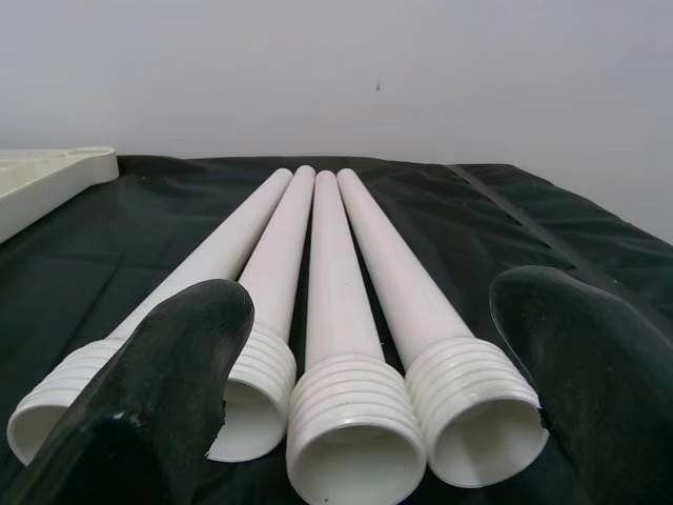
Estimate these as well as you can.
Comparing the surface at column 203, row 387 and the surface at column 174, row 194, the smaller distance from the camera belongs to the surface at column 203, row 387.
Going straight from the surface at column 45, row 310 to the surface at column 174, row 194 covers 0.225m.
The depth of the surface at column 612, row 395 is 0.064m.
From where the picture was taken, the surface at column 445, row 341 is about 0.166m away.
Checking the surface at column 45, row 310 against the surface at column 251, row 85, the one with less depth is the surface at column 45, row 310.
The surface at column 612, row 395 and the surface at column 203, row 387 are 0.065m apart.
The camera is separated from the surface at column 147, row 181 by 0.492m.
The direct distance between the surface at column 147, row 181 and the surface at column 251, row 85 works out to 0.183m.
